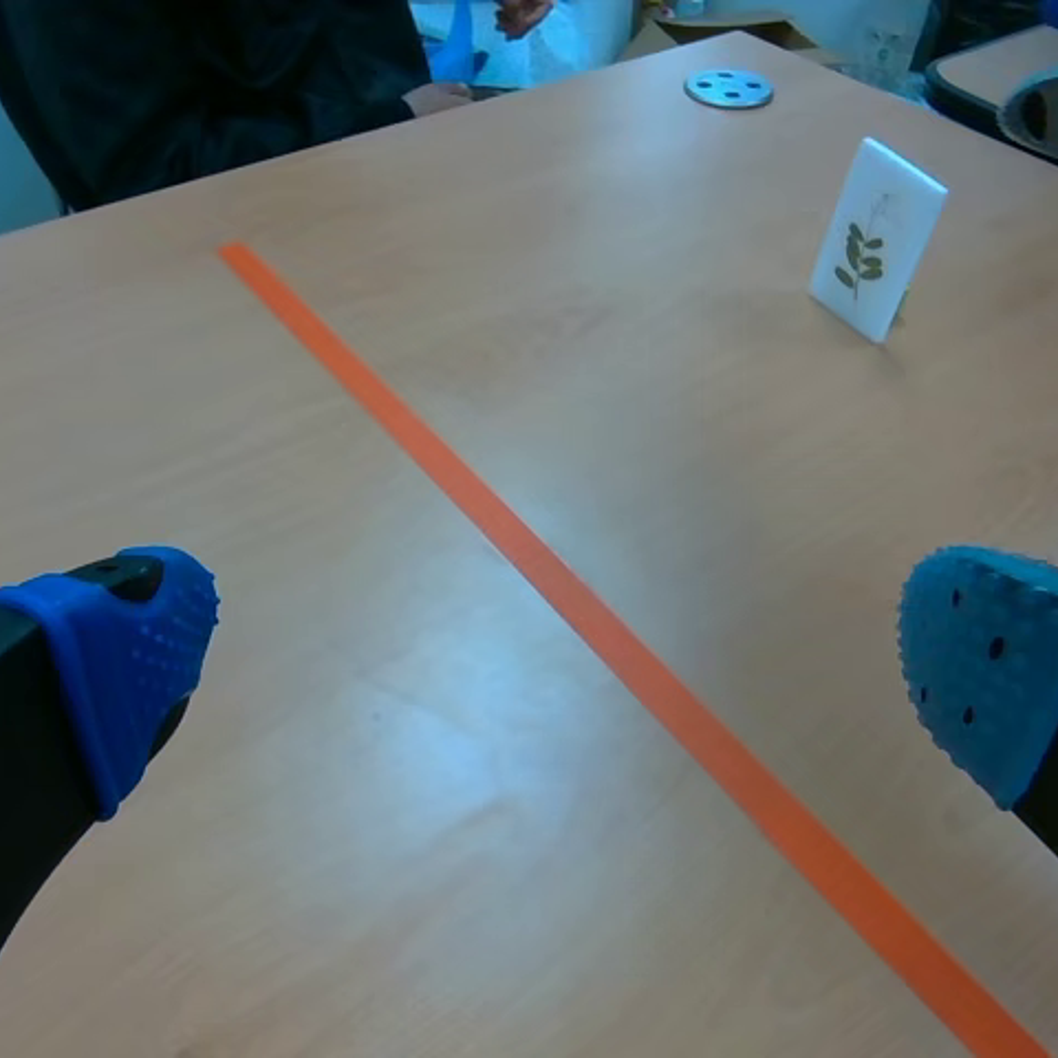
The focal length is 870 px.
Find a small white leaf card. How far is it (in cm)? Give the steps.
Location: (878, 241)
Edge pixels: (840, 318), (907, 160)
Size in the image = √((907 - 840)² + (318 - 160)²) = 172 px
True size ≈ 8.9 cm
Distance = focal length × true size / size in the image = 870 × 8.9 / 172 = 45.0 cm
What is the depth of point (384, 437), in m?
0.43
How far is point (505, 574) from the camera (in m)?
0.38
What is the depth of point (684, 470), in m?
0.42
